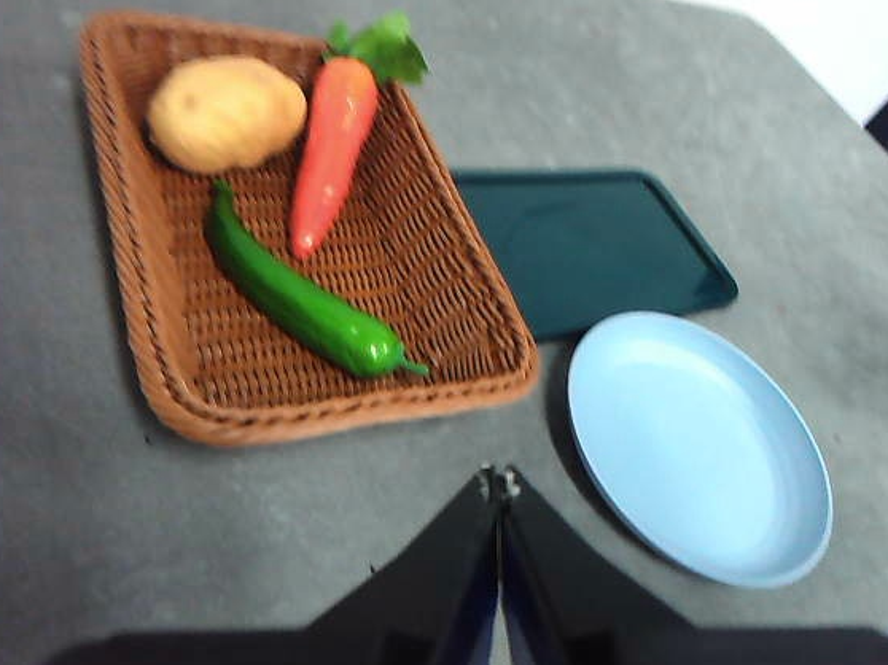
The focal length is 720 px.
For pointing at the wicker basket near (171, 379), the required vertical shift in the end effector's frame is down.
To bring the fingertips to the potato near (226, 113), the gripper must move 15 cm to the left, 5 cm up and 31 cm forward.
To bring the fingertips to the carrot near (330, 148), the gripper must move 10 cm to the left, 3 cm up and 34 cm forward.
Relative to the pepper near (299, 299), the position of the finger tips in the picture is lower.
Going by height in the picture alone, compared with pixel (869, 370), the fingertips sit lower.
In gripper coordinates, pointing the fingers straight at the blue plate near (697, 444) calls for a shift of 14 cm to the right and 17 cm down.
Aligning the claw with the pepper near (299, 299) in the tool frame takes 10 cm to the left and 4 cm down.
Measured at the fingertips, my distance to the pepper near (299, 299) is 27 cm.
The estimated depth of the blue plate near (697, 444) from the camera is 50 cm.
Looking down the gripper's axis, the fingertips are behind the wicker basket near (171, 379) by 16 cm.
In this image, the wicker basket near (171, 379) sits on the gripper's left.
